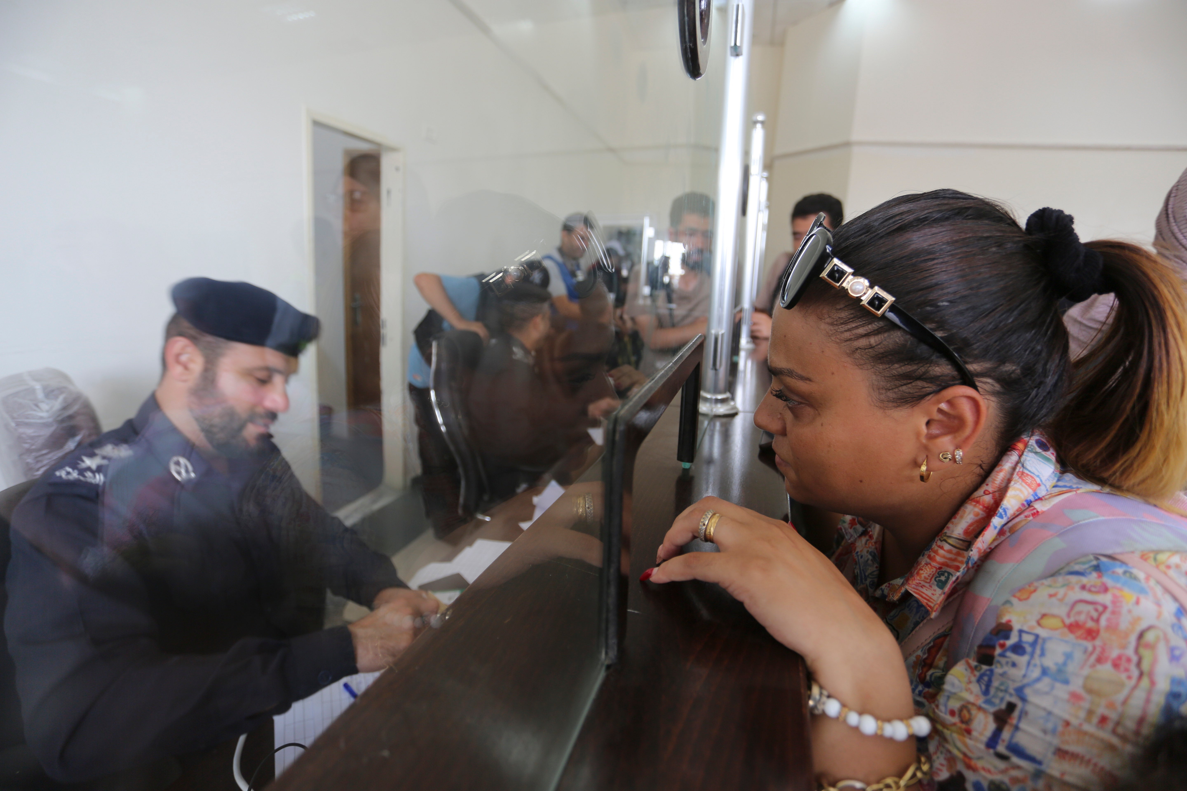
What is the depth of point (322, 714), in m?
0.48
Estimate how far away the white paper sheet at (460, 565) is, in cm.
65.7
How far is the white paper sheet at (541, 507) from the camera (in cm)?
72.1
